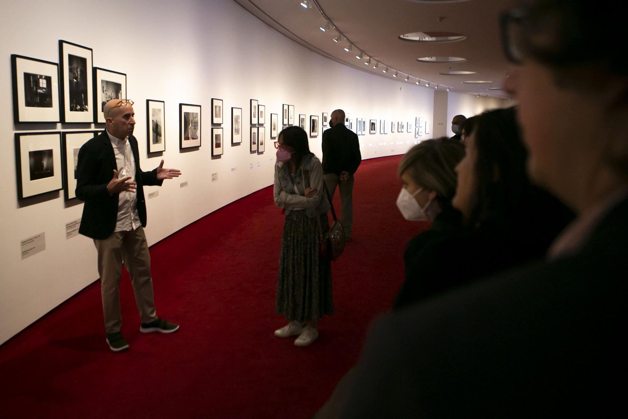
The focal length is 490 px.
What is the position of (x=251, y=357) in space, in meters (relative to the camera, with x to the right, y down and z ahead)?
(-0.59, 1.41, 4.65)

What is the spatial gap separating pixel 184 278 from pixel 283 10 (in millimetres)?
9246

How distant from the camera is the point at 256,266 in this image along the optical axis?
7.59m

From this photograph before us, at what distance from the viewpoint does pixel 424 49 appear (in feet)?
68.0

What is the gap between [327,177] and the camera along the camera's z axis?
882 centimetres

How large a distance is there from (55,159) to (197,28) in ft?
18.7

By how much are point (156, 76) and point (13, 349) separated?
5.32 m

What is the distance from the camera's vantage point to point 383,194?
15445 millimetres

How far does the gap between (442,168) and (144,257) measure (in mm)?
3553

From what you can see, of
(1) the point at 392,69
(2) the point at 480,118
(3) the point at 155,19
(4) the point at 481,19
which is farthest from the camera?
(1) the point at 392,69

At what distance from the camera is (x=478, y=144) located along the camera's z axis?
1.65 m

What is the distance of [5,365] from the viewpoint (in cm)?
438

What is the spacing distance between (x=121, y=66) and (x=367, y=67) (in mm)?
20358

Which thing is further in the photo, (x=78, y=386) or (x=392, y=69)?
(x=392, y=69)

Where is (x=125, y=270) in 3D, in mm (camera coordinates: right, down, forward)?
(-2771, 894, 7227)

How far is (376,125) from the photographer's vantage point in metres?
30.4

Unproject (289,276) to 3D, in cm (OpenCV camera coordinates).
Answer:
(-25, 67, 486)

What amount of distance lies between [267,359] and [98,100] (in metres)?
4.21

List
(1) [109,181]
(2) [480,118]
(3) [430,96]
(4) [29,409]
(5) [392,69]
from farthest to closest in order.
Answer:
(3) [430,96]
(5) [392,69]
(1) [109,181]
(4) [29,409]
(2) [480,118]

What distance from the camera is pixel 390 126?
3322cm

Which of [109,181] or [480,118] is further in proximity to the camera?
[109,181]

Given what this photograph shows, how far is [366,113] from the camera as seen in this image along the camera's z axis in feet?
92.3

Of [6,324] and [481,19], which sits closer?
[6,324]
